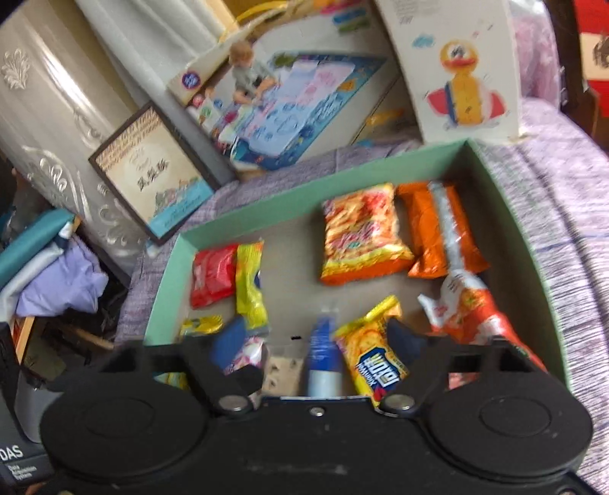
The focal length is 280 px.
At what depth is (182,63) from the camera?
0.34 metres

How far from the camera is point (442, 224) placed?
0.23 metres

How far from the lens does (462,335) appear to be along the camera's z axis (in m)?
0.16

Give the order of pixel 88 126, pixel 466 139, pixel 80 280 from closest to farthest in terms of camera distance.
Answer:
pixel 466 139
pixel 80 280
pixel 88 126

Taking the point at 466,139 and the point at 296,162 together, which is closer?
the point at 466,139

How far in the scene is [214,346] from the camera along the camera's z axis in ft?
0.33

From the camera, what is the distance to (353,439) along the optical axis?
0.151 feet

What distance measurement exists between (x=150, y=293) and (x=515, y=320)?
499 millimetres

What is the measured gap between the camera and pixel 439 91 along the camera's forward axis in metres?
0.27

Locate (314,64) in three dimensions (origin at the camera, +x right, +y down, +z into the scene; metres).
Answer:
(0.000, -0.246, 0.314)

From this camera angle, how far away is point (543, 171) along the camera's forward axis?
0.23m

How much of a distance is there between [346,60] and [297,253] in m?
0.26

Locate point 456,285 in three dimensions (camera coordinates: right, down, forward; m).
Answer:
(0.107, 0.026, 0.194)

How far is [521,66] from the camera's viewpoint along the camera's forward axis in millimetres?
302

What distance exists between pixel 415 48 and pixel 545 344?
299mm

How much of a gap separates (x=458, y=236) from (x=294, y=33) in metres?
0.31

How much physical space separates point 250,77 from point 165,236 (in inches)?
13.07

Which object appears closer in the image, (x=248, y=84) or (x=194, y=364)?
(x=194, y=364)

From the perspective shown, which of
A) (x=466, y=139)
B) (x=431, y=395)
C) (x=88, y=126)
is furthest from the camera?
(x=88, y=126)

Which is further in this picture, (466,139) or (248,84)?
(248,84)

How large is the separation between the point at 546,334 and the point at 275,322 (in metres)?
0.24

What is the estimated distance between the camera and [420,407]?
0.05 meters

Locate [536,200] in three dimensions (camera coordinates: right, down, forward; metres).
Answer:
(0.223, -0.051, 0.218)
